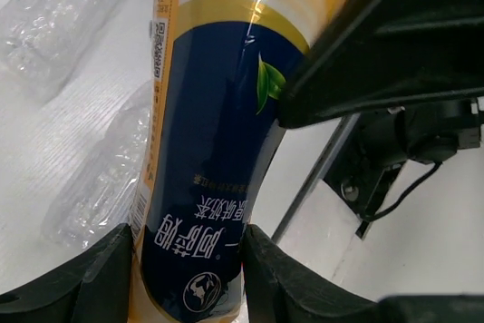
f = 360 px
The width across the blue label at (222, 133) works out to 3.4 cm.
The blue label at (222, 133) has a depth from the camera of 10.2 cm.
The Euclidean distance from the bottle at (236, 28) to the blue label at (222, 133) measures 2.8 cm.
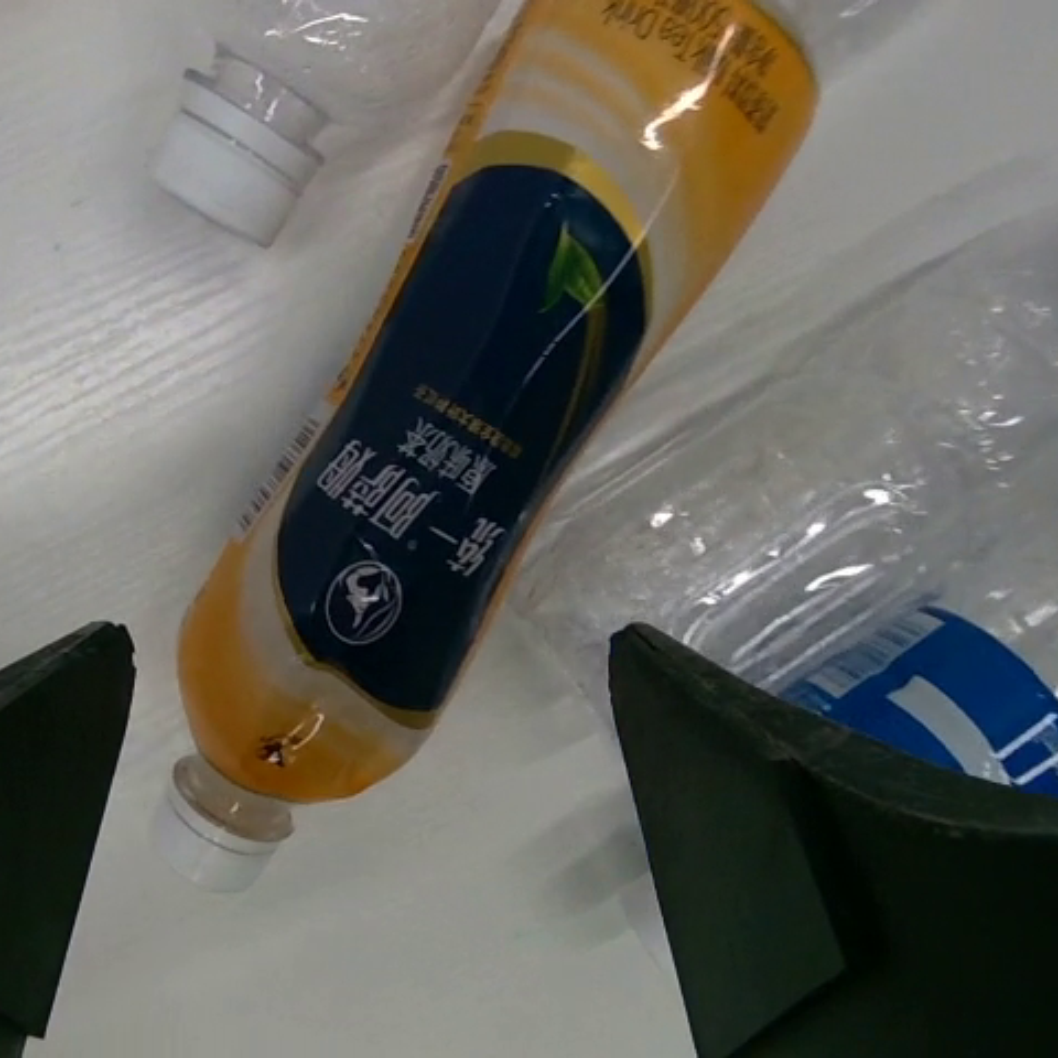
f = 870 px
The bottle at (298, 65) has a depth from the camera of 18.6 cm.
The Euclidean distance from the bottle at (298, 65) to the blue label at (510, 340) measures 8.0 cm.
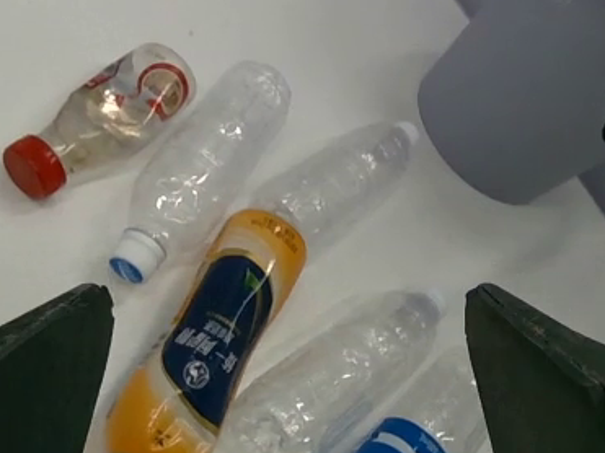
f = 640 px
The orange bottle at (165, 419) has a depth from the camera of 33.8 cm.
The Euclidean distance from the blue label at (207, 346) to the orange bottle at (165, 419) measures 4.9 cm.
